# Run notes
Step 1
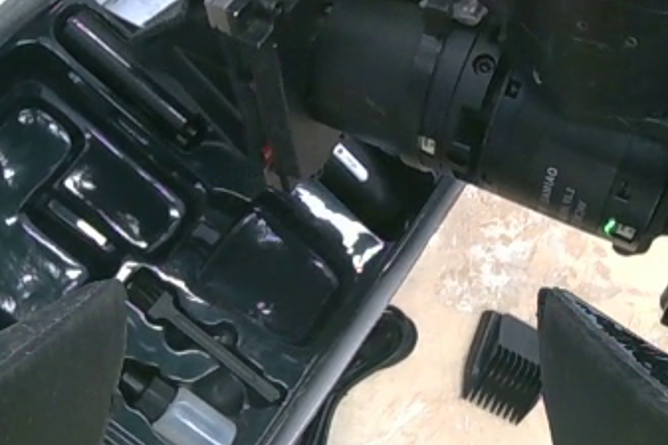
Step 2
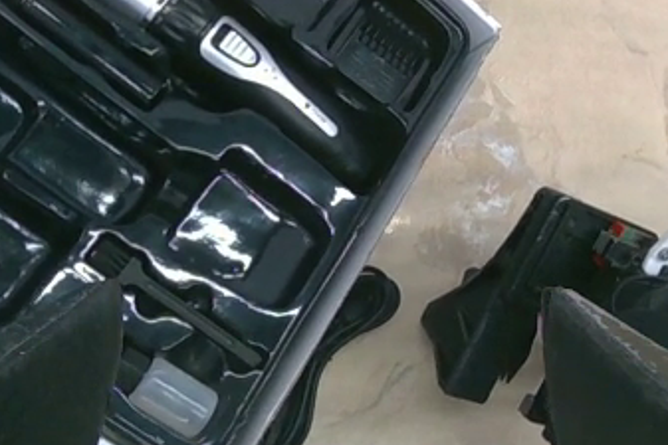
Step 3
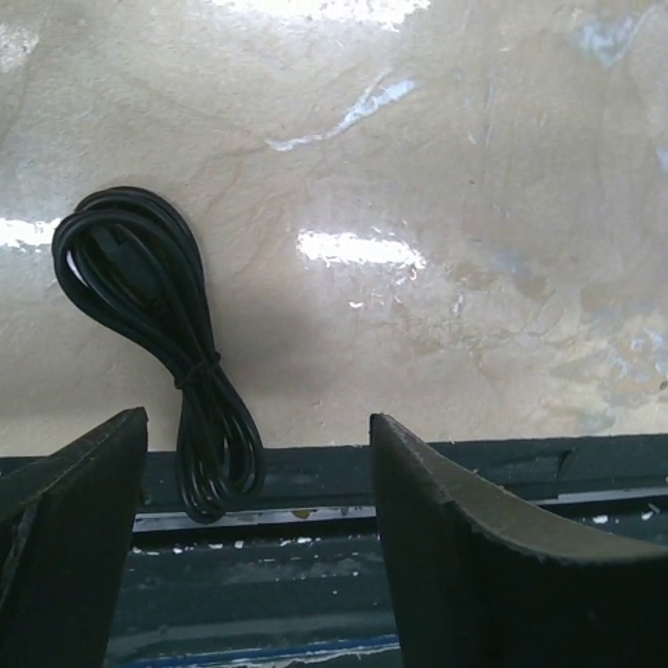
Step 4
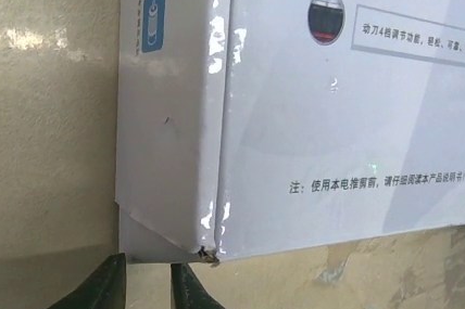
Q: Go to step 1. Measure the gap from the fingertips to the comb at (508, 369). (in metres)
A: Around 0.311 m.
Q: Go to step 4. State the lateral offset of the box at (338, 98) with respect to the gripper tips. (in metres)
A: Right by 0.057 m.
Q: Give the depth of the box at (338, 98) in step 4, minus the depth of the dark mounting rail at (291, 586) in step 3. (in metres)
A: -0.101 m.
